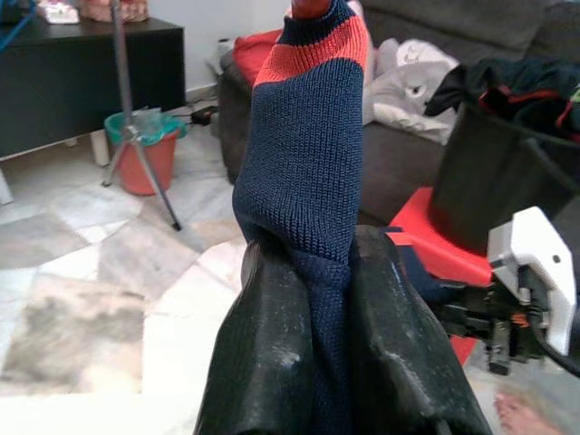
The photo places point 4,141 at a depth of 40.0 inches.
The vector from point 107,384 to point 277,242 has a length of 36.0 inches.
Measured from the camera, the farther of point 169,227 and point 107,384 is point 169,227.
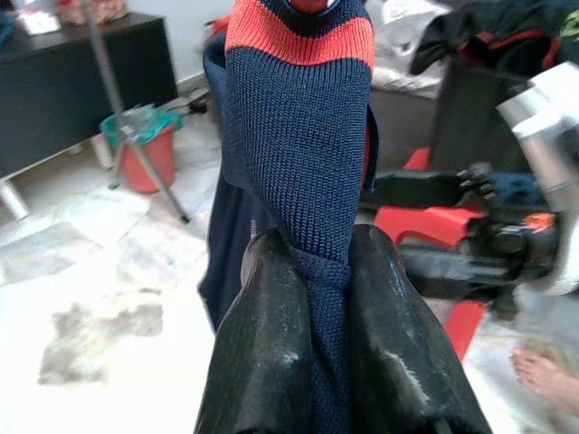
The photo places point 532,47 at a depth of 23.0 inches.
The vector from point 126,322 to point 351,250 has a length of 39.8 inches.
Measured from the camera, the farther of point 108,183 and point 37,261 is point 108,183.
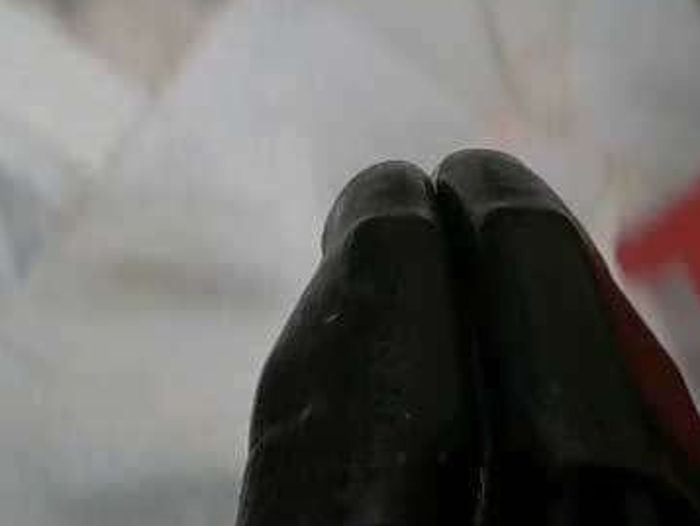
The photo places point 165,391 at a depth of 27.4 inches.
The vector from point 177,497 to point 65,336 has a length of 6.9 inches.
